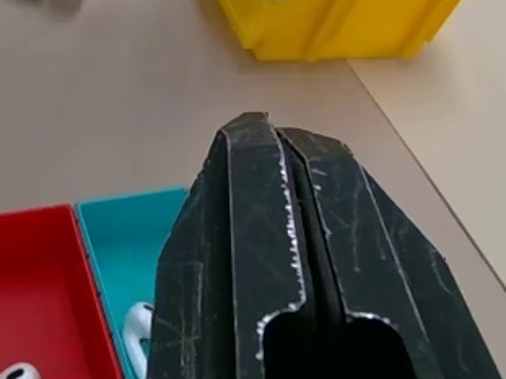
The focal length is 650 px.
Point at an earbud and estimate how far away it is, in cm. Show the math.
Location: (132, 348)
Edge pixels: (133, 369), (139, 302)
Apparent size = √((139 − 133)² + (369 − 302)²) = 67 px
Physical size ≈ 2.6 cm
Depth = focal length × physical size ÷ apparent size = 650 × 2.6 ÷ 67 = 25.2 cm
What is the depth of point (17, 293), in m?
0.253
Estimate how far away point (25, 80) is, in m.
0.339
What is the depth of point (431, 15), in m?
0.431
